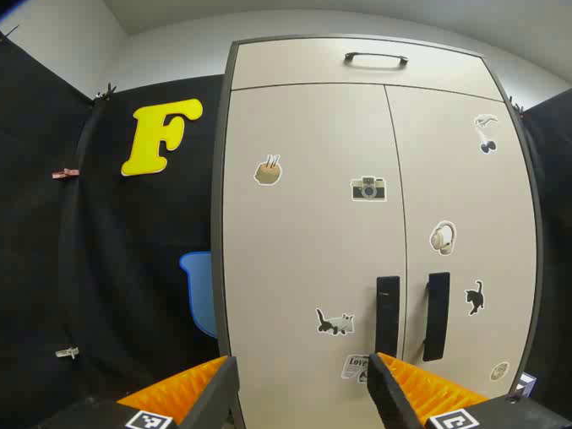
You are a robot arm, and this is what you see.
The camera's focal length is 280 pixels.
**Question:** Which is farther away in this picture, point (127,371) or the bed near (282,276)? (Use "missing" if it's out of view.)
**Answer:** missing

**Question:** distance camera the shoe cabinet near (352,262)
(Use "missing" if it's out of view.)
**Answer:** 35.1cm

